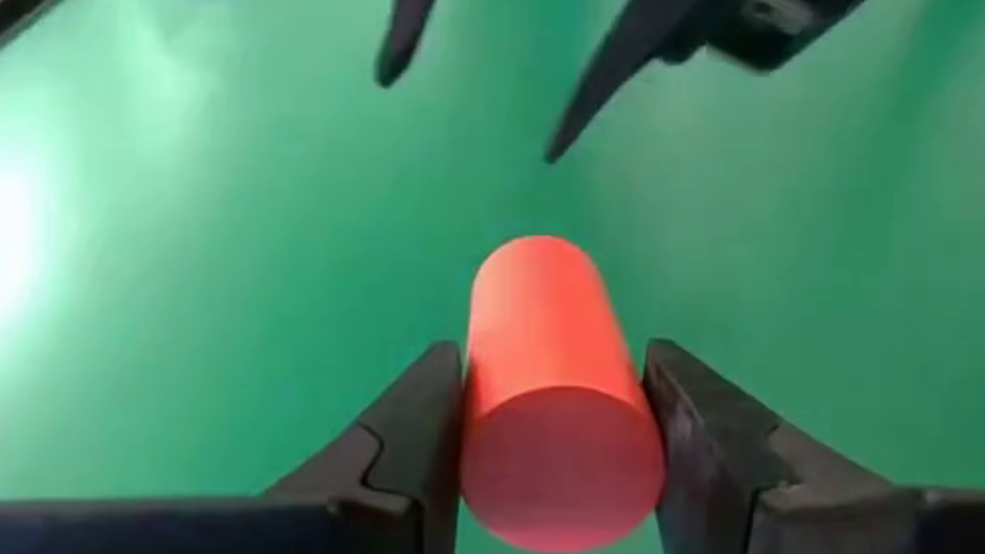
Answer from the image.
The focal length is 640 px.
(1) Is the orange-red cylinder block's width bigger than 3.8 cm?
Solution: No.
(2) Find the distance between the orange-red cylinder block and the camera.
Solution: 8.9 cm.
